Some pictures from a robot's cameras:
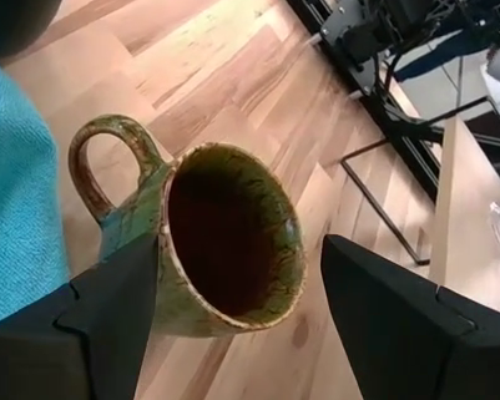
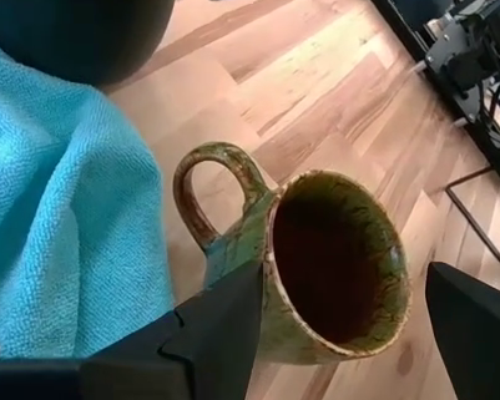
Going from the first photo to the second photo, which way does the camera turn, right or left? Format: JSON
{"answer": "left"}
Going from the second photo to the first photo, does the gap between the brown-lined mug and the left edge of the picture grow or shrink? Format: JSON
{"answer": "shrink"}
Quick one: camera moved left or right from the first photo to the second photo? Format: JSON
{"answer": "left"}
